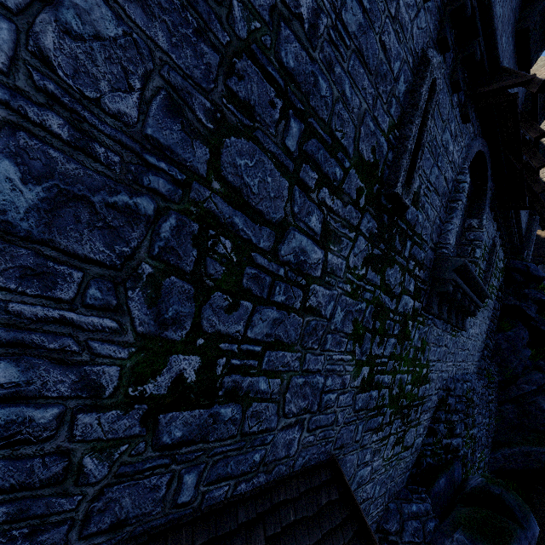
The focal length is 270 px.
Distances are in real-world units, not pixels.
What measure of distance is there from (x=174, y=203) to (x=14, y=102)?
955 millimetres

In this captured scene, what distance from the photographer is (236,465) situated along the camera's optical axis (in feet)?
9.68

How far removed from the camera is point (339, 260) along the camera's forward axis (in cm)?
371

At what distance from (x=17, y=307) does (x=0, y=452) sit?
871 millimetres

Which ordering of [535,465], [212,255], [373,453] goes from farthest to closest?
1. [535,465]
2. [373,453]
3. [212,255]

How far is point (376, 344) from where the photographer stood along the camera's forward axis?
4.92m

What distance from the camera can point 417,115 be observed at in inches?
171

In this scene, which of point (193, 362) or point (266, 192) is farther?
point (266, 192)

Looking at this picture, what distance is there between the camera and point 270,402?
3178 mm

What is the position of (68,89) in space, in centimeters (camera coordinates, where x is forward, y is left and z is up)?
(157, 117, 105)

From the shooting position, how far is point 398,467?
273 inches

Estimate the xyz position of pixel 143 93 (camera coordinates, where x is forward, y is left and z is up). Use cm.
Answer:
(183, 87, 120)

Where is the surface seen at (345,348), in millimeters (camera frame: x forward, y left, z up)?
(4172, -1115, -1167)

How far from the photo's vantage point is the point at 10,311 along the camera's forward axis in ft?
5.06

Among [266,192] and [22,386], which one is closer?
[22,386]

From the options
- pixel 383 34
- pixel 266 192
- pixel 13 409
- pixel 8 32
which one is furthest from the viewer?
pixel 383 34

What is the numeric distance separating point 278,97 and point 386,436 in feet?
22.0

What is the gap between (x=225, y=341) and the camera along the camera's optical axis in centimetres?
260

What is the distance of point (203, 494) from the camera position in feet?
8.87

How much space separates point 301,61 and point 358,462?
6332 mm

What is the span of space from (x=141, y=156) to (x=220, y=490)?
3.25 metres

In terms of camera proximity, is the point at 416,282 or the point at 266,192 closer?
the point at 266,192

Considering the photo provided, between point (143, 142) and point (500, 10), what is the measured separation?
8099mm
